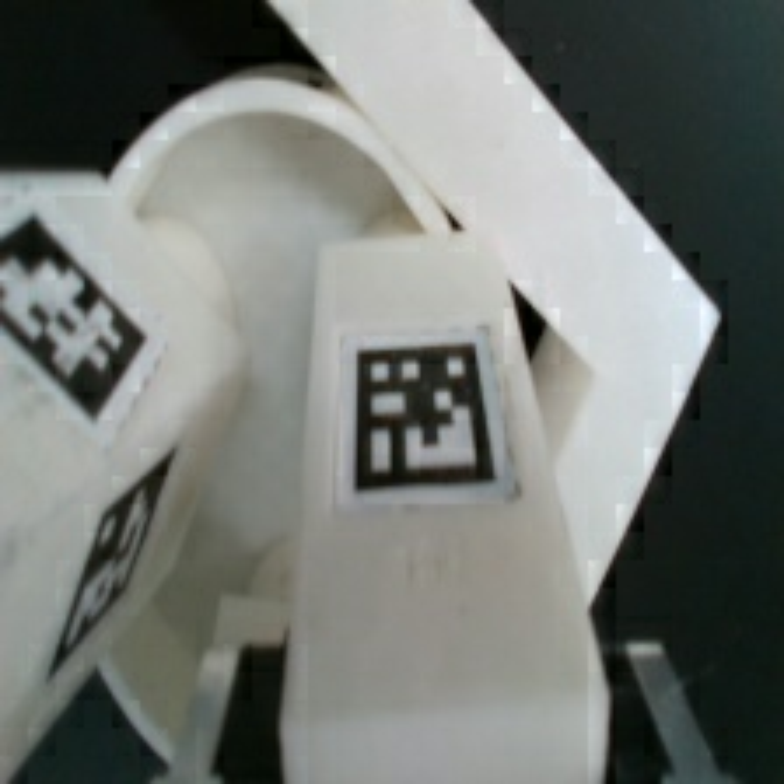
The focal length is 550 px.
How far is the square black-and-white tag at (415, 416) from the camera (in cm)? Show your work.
Actual size: about 2.2 cm
Edge pixels: (344, 416), (502, 416)
Apparent size = 502 - 344 = 158 px
Depth = focal length * actual size / apparent size = 550 * 2.2 / 158 = 7.7 cm
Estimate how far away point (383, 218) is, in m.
0.13
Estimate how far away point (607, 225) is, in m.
0.11
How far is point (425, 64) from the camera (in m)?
0.10
